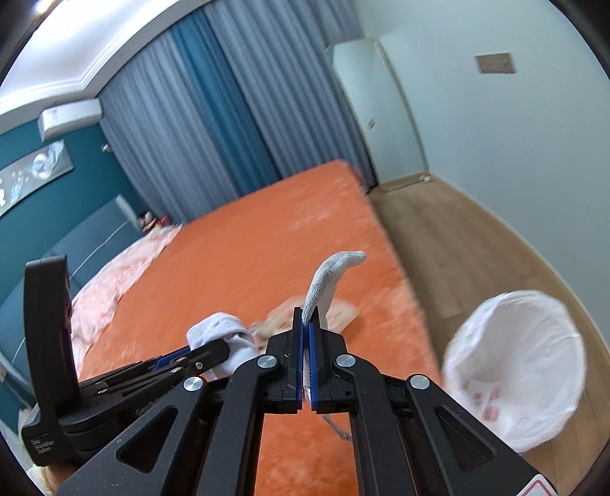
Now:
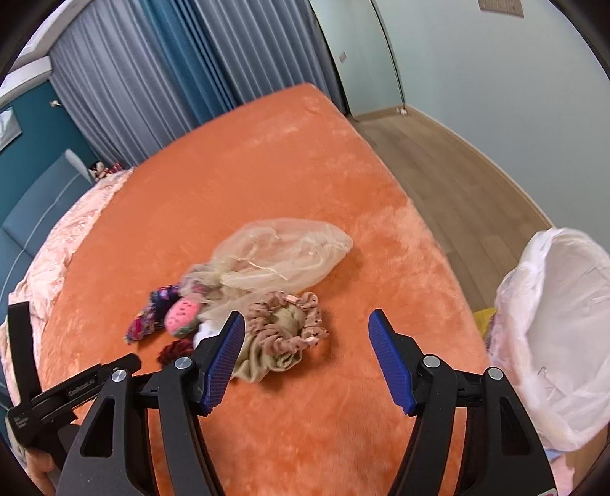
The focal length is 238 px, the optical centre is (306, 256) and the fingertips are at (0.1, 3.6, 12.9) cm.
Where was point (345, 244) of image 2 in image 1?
[354, 314]
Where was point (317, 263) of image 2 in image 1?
[333, 326]
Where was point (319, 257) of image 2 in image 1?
[335, 322]
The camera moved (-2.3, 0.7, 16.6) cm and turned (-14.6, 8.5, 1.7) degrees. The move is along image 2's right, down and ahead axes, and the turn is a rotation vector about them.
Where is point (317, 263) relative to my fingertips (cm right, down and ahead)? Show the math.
Same point in image 1: (333, 326)
Lens distortion: too large to triangulate
Depth ≈ 24.2 cm
Right of the camera = (x - centre x) × depth / focal length = (317 - 306) × 24.2 / 238 = 1.1 cm
Down from the camera = (y - centre y) × depth / focal length = (263 - 256) × 24.2 / 238 = 0.7 cm
From the fingertips = (right, down, depth) - fingertips = (1.1, 0.7, 24.2) - (0.1, 3.6, 12.9) = (1.0, -2.9, 11.3) cm
Is that point where the fingertips would close? no
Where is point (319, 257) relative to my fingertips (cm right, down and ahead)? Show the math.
Same point in image 1: (335, 322)
Lens distortion: small
Without the rotation = (335, 322) rotated by (14.6, -8.5, -1.7) degrees = (300, 259)
Parallax in x = 300 - 319 = -19 px
Pixels from centre = 300 - 306 = -6 px
Depth = (focal length × move right - pixels from centre × move ahead) / parallax = (238 × (-2.3) - (-6) × 16.6) / (-19) = (-547.4 - (-99.6)) / (-19) = -447.8 / (-19) = 23.6 cm
Right of the camera = (x - centre x) × depth / focal length = (319 - 306) × 23.6 / 238 = 1.3 cm
Down from the camera = (y - centre y) × depth / focal length = (257 - 256) × 23.6 / 238 = 0.1 cm
From the fingertips = (right, down, depth) - fingertips = (1.3, 0.1, 23.6) - (0.1, 3.6, 12.9) = (1.2, -3.5, 10.7) cm
Is that point where the fingertips would close? no
